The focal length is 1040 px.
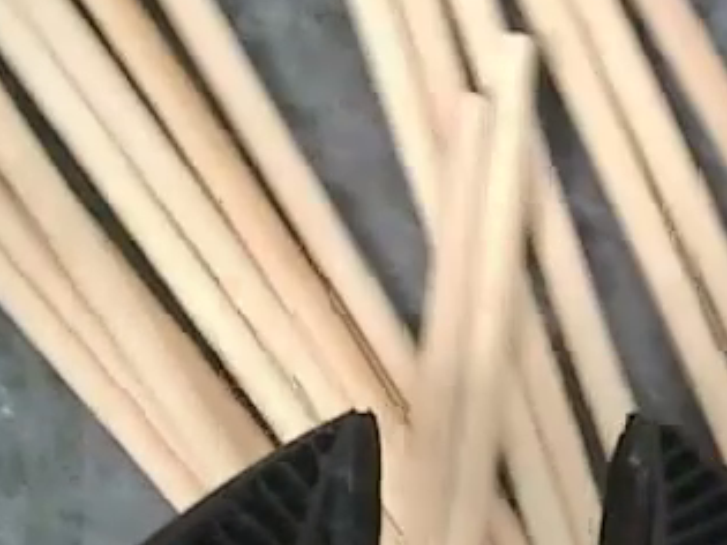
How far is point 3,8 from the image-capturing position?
13.6cm

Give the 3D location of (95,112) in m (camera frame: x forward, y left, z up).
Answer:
(0.139, 0.034, 0.021)

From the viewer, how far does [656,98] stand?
0.134m

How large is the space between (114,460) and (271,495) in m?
0.047

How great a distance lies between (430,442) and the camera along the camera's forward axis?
0.482 feet

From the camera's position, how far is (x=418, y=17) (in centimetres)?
13.6

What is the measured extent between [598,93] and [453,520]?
0.209 feet

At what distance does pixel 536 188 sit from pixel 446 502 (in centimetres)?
4.7

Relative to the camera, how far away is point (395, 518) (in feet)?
0.491

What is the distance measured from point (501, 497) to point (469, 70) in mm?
62

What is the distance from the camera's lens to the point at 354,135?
142mm

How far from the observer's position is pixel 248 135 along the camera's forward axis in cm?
14.1

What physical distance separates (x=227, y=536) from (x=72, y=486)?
0.053 m

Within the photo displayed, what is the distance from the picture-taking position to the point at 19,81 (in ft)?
0.460

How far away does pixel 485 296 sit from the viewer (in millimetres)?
144

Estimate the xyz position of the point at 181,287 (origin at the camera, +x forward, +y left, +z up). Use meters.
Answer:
(0.143, 0.024, -0.002)

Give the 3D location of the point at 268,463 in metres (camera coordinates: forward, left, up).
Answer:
(0.117, 0.010, -0.021)

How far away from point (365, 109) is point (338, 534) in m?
0.057
